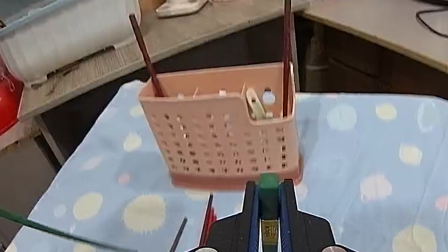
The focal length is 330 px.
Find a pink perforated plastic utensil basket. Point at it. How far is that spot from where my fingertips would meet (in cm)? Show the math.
Where the fingertips would meet: pixel (273, 202), depth ≈ 12.9 cm
Pink perforated plastic utensil basket: pixel (211, 143), depth ≈ 39.5 cm
Ahead = object depth - fingertip depth = 39.5 - 12.9 = 26.6 cm
Right of the fingertips ≈ -7.4 cm
Down from the fingertips ≈ 0.3 cm
Straight-line distance = √(ahead² + right² + down²) = √(26.6² + (-7.4)² + 0.3²) = 27.6 cm
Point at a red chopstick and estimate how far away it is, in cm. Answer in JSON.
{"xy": [134, 23], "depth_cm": 40.6}
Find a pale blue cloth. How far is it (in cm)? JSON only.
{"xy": [414, 181], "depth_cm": 38.8}
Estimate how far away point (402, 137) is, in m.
0.45
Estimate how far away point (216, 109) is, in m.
0.36
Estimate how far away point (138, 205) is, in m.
0.42
